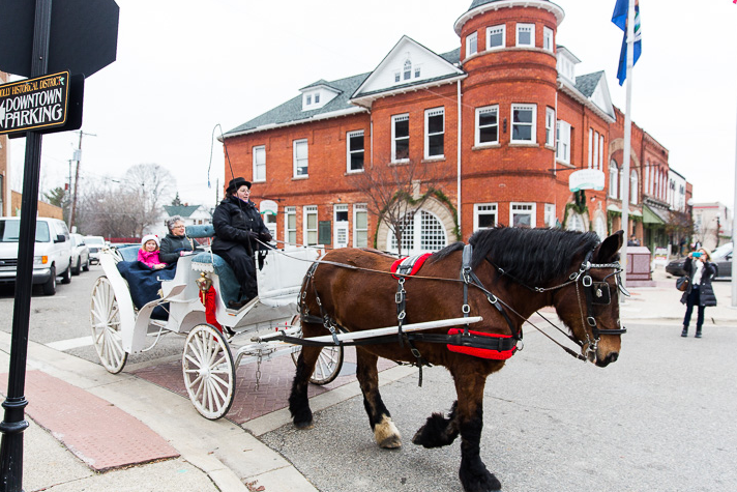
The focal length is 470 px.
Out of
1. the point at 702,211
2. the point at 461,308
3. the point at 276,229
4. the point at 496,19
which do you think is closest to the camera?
the point at 461,308

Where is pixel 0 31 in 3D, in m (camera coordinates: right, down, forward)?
(-1.93, -1.12, 2.42)

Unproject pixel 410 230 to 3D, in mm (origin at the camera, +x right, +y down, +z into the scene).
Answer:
(1870, -699, 20941)

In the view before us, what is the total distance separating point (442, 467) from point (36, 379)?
4613 millimetres

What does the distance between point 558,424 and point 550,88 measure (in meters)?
17.1

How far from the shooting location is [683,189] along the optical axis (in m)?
48.4

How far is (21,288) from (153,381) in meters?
3.40

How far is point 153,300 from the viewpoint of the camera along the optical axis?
545cm

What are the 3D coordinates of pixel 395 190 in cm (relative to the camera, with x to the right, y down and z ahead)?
(115, -237, 1976)

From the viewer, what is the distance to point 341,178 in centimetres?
2313

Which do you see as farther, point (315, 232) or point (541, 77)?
point (315, 232)

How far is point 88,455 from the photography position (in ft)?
11.2

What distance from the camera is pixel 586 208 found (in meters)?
21.7

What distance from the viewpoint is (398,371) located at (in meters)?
6.14

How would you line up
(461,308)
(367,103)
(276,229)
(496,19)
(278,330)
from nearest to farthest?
(461,308)
(278,330)
(496,19)
(367,103)
(276,229)

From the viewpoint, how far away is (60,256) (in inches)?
543

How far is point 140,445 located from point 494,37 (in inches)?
742

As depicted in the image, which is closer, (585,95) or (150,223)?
(585,95)

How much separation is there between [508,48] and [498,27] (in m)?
1.05

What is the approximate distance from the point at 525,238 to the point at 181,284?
359 centimetres

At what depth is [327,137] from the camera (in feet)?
77.5

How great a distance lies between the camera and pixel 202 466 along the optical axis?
335 cm

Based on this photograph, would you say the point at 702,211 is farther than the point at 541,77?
Yes
